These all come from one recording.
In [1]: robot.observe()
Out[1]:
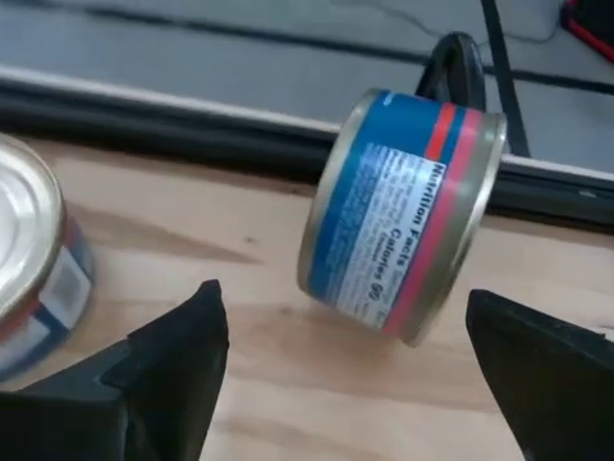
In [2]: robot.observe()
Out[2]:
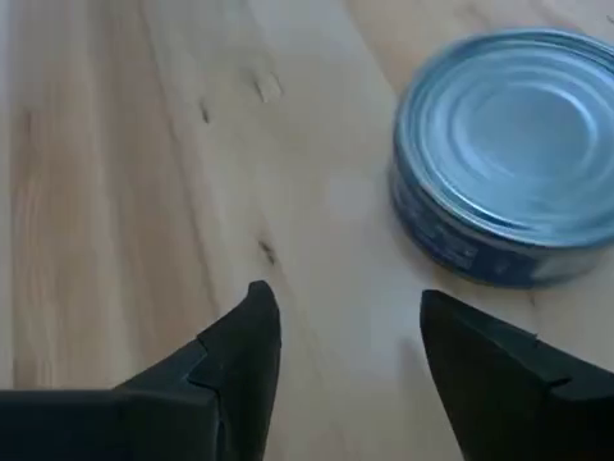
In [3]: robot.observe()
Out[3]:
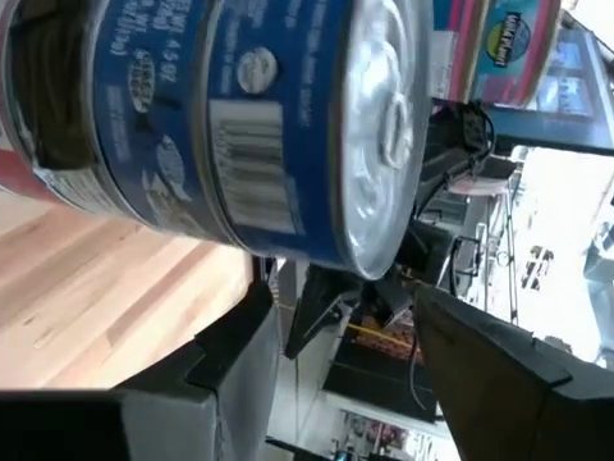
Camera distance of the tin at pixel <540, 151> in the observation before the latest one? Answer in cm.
Close to 11.5 cm.
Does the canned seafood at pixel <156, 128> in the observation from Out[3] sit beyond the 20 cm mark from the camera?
Nope.
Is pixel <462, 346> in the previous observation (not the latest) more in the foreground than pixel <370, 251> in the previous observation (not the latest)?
Yep.
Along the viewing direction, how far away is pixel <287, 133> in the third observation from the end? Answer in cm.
20.9 cm or so.
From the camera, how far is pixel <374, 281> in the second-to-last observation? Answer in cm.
14.3 cm from the camera.
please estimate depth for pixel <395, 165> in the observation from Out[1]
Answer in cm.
Close to 12.3 cm.
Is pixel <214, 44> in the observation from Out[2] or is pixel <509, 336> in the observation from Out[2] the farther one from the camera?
Pixel <214, 44> in the observation from Out[2], it's more distant.
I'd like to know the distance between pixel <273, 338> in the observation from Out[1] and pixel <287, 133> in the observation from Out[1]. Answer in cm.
The distance is about 10.0 cm.
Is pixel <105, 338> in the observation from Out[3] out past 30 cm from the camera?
Yep.
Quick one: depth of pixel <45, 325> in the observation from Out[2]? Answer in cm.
Pixel <45, 325> in the observation from Out[2] sits about 15.5 cm away.
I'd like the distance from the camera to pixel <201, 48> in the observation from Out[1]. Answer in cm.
That's 156.8 cm.
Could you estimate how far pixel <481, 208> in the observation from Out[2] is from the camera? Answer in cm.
Close to 11.1 cm.
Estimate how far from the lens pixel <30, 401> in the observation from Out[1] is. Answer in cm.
Approximately 4.1 cm.
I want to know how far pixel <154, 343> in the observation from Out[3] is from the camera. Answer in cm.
Maybe 60.5 cm.
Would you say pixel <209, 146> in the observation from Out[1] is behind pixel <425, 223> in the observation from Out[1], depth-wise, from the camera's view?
Yep.
